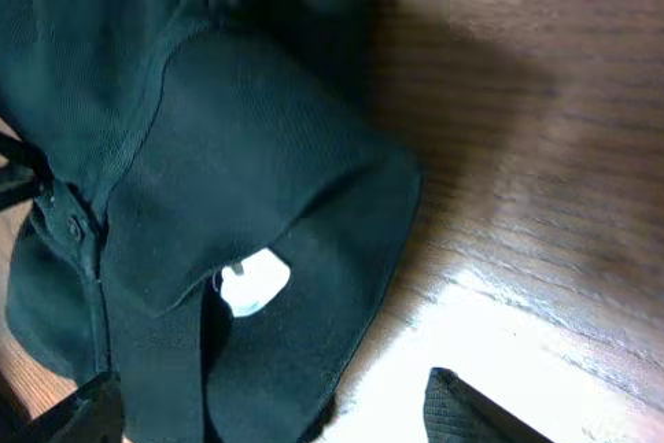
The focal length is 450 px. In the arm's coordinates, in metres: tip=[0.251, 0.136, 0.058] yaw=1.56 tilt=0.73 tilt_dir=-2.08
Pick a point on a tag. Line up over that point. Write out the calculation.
Tag: pixel (254, 277)
Spot straight below the gripper: (403, 328)
Error right in the image ~ -0.046 m
Error up in the image ~ 0.016 m
Image right, in the arm's axes = (cos(yaw), sin(yaw)) = (cos(1.56), sin(1.56)) = (0.011, 1.000)
Image up, in the arm's axes = (-sin(yaw), cos(yaw)) = (-1.000, 0.011)
Move = error right * image right + error up * image up = -0.046 * (0.011, 1.000) + 0.016 * (-1.000, 0.011) = (-0.017, -0.046) m
New position = tip + move = (0.251, 0.136) + (-0.017, -0.046) = (0.234, 0.090) m
Length of the move = sqrt((-0.017)**2 + (-0.046)**2) = 0.049 m
Already lined up (within 0.02 m)? 0.049 >= 0.02, so no
